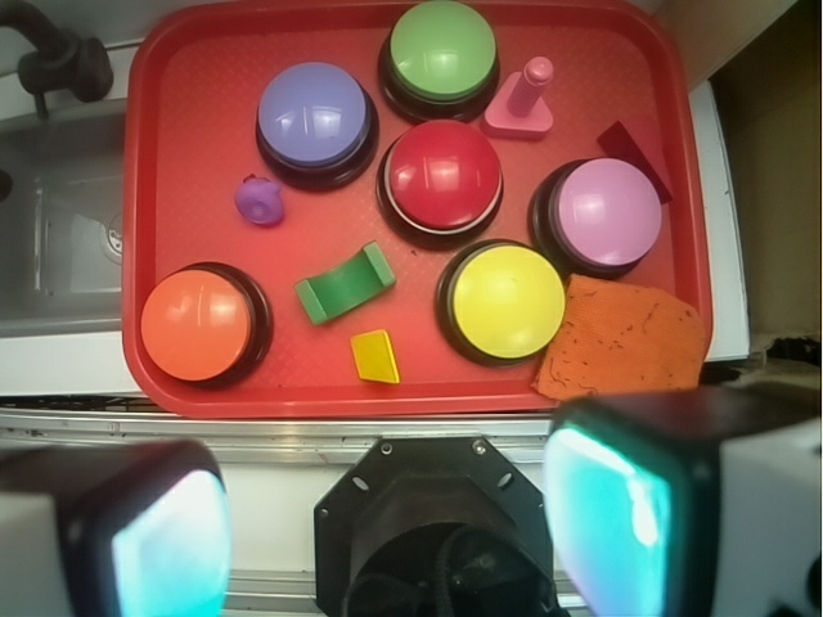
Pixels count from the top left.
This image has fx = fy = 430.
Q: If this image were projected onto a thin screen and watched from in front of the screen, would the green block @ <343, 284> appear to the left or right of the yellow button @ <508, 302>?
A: Left.
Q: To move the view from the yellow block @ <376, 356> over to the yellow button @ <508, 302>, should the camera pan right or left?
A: Right.
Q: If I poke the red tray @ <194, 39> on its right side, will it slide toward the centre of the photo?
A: No.
